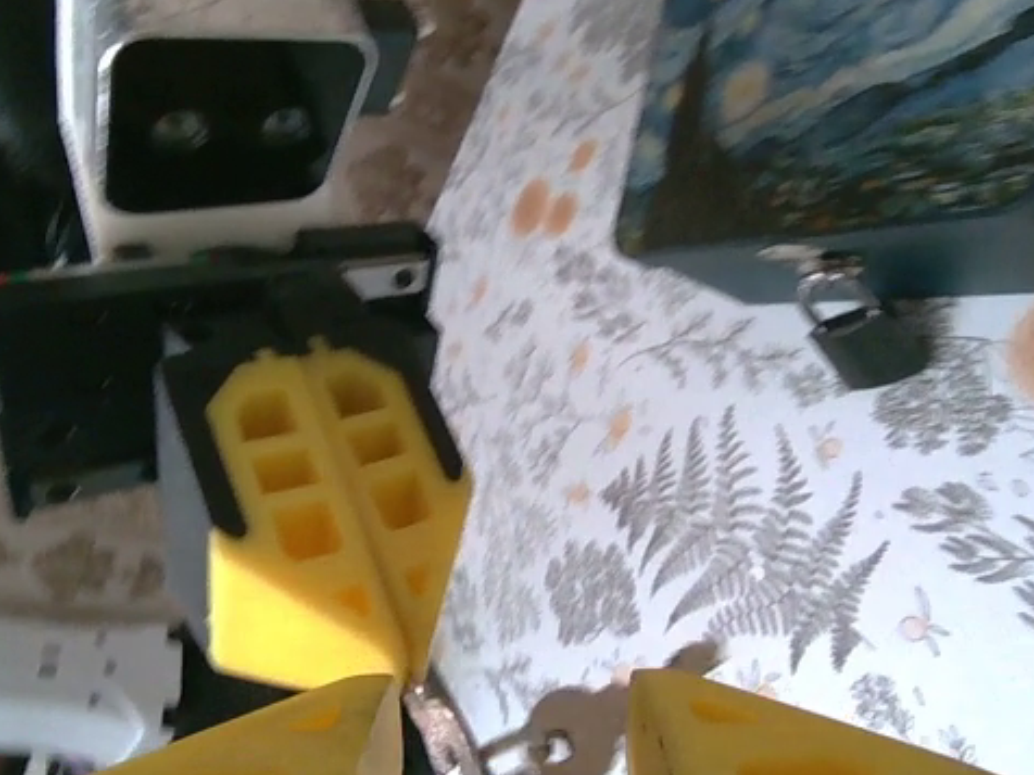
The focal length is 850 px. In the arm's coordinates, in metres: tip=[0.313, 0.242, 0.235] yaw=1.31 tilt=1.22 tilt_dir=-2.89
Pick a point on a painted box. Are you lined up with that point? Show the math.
Painted box: pixel (889, 64)
Spot straight below the gripper: right of the image
Error right in the image ≈ 0.010 m (measured in the arm's xy plane; from this camera angle, the point appears left of the landing spot)
Error up in the image ≈ 0.195 m
Image right, in the arm's axes = (cos(yaw), sin(yaw)) = (cos(1.31), sin(1.31)) = (0.258, 0.966)
Image up, in the arm's axes = (-sin(yaw), cos(yaw)) = (-0.966, 0.258)
Move = error right × image right + error up × image up = 0.010 × (0.258, 0.966) + 0.195 × (-0.966, 0.258) = (-0.186, 0.060) m
New position = tip + move = (0.313, 0.242) + (-0.186, 0.060) = (0.127, 0.302) m
Distance to move = √((-0.186)² + 0.060²) = 0.195 m
Lined up (within 0.02 m)? 0.195 ≥ 0.02, so no
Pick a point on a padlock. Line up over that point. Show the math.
Padlock: pixel (867, 337)
Spot straight below the gripper: right of the image
Error right in the image ≈ -0.046 m
Error up in the image ≈ 0.145 m
Image right, in the arm's axes = (cos(yaw), sin(yaw)) = (cos(1.31), sin(1.31)) = (0.258, 0.966)
Image up, in the arm's axes = (-sin(yaw), cos(yaw)) = (-0.966, 0.258)
Move = error right × image right + error up × image up = -0.046 × (0.258, 0.966) + 0.145 × (-0.966, 0.258) = (-0.152, -0.007) m
New position = tip + move = (0.313, 0.242) + (-0.152, -0.007) = (0.161, 0.235) m
Distance to move = √((-0.152)² + (-0.007)²) = 0.152 m
Lined up before the move (within 0.02 m)? 0.152 ≥ 0.02, so no
